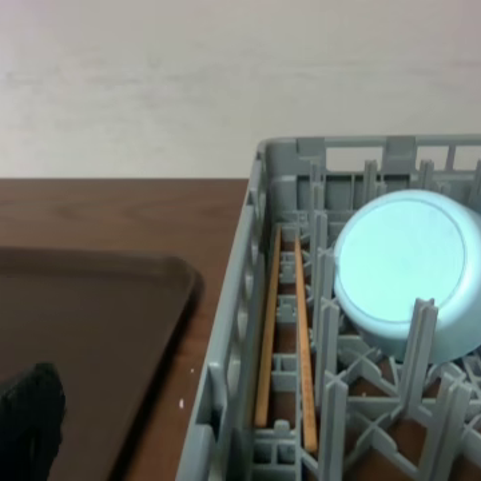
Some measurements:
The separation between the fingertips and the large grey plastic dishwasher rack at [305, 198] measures 16 in.
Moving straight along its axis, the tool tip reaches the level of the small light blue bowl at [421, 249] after 7 in.
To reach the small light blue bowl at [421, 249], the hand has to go right.
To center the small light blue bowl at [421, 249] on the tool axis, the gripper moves 4 in right and 2 in down.
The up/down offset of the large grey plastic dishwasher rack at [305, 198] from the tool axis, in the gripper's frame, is 4 in down.
